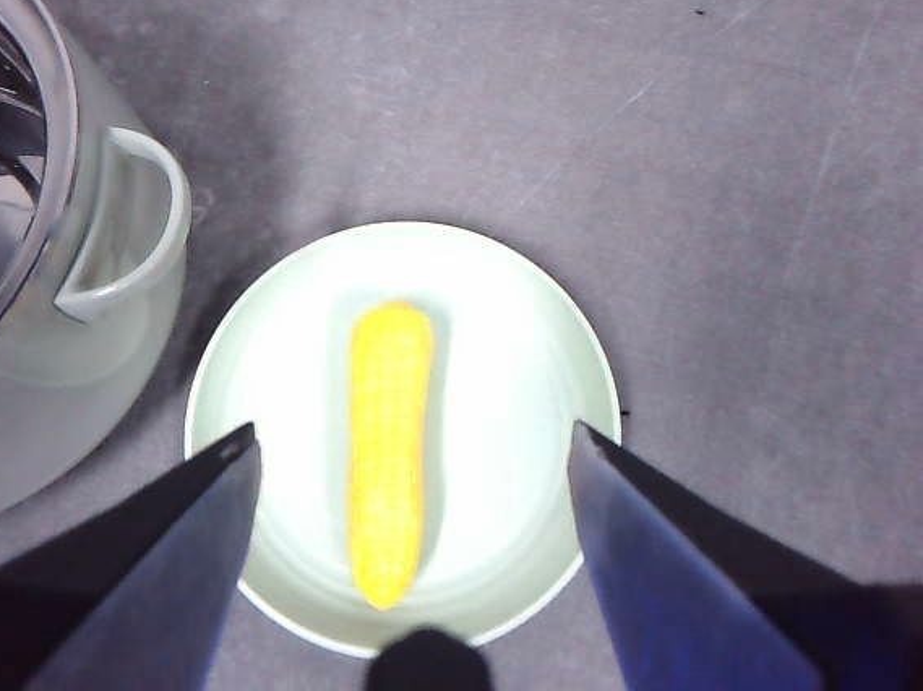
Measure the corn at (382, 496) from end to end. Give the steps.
Actual span ≈ 13.2 cm
Endpoints: (376, 607), (395, 302)
Span in the image = √((395 − 376)² + (607 − 302)²) = 306 px
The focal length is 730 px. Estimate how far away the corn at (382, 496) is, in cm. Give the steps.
Depth = focal length × actual span / span in the image = 730 × 13.2 / 306 = 31.5 cm
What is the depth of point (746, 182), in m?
0.396
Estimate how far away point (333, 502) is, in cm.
34.6
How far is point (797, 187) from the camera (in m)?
0.394
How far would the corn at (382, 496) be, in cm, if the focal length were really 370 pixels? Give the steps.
Depth = focal length × actual span / span in the image = 370 × 13.2 / 306 = 16.0 cm
